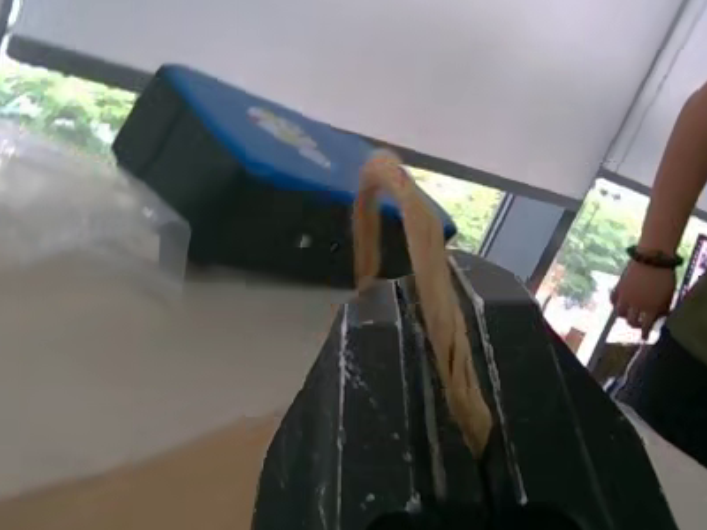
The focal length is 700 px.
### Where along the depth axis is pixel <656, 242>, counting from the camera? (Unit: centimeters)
97.9 cm

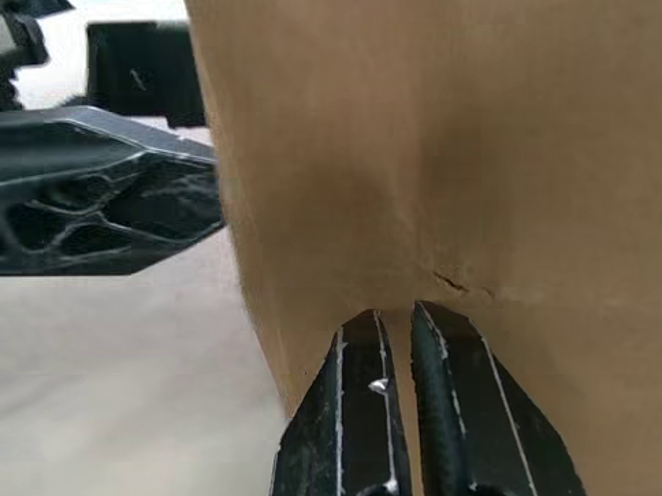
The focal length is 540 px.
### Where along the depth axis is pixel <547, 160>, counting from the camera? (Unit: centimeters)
8.1 cm

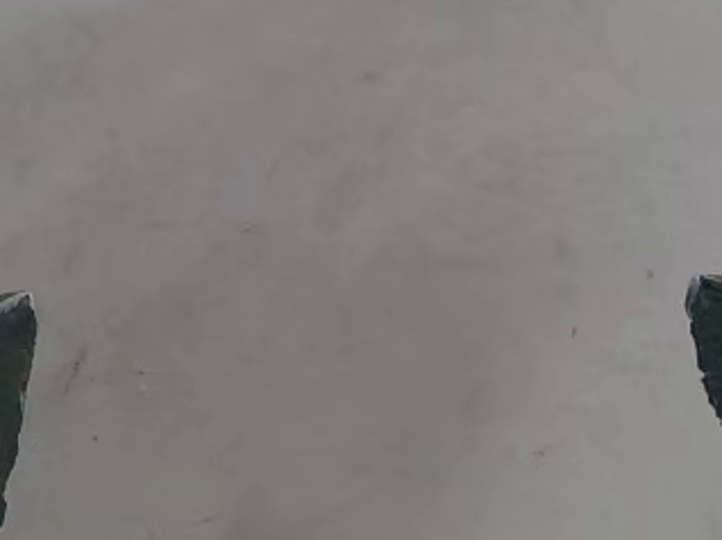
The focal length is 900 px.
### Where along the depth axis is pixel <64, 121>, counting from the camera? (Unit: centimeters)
19.2 cm

